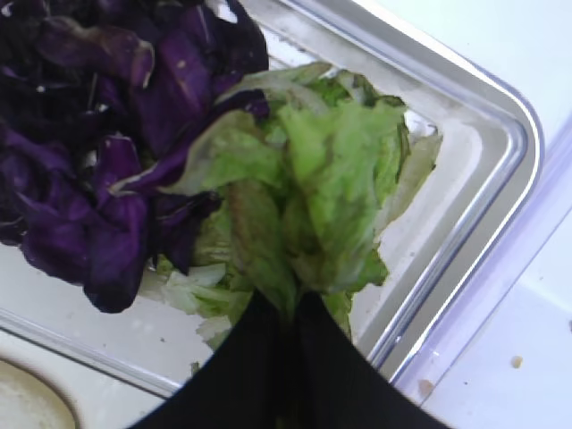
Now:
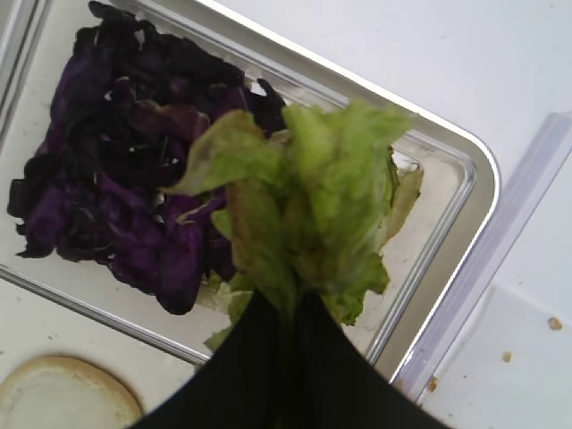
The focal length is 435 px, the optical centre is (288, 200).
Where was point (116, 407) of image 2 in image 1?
[40, 416]
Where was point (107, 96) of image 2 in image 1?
[5, 11]
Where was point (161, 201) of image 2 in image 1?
[92, 163]
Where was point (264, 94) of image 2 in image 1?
[235, 20]
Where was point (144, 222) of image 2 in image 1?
[66, 190]
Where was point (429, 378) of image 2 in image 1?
[423, 385]
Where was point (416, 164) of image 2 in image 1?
[432, 127]
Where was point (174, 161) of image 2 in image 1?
[102, 108]
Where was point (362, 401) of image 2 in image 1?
on the gripper
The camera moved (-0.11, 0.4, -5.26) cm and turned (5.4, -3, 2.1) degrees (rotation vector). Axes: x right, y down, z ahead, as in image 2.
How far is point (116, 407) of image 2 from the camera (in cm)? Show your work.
Match in image 1: (40, 416)
Lens distortion: small
With the camera's turn undone = (40, 416) rotated by (-5.4, 3, -2.1) degrees = (66, 472)
Shift in y = 472 - 407 = 65 px
Pixels from centre = 472 - 200 = 272 px
Depth = (focal length * move down - pixels from centre * move ahead) / shift = (435 * 0.4 - 272 * (-5.26)) / 65 = (174 - (-1430.72)) / 65 = 1604.72 / 65 = 24.7 cm
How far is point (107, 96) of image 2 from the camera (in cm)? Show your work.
Match in image 1: (5, 11)
Lens distortion: small
With the camera's turn undone = (5, 11) rotated by (-5.4, 3, -2.1) degrees = (40, 72)
Shift in x = 40 - 107 = -67 px
Pixels from centre = 40 - 288 = -248 px
Depth = (focal length * move right - pixels from centre * move ahead) / shift = (435 * (-0.11) - (-248) * (-5.26)) / (-67) = (-47.85 - 1304.48) / (-67) = -1352.33 / (-67) = 20.2 cm
